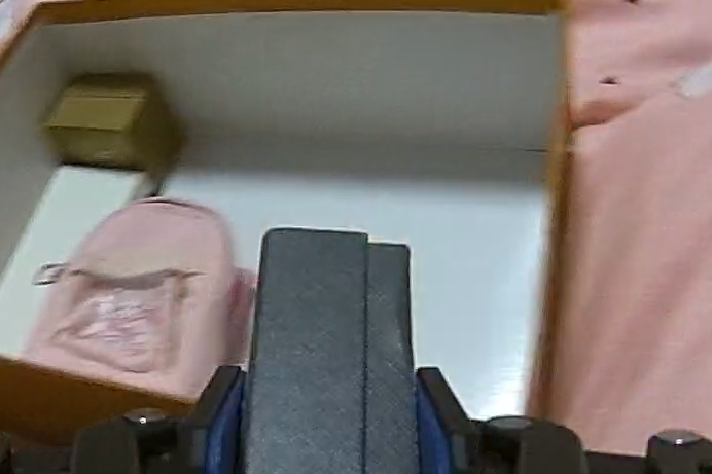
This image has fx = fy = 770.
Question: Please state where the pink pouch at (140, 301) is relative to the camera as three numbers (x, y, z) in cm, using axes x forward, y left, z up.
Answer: (33.5, 8.8, -4.2)

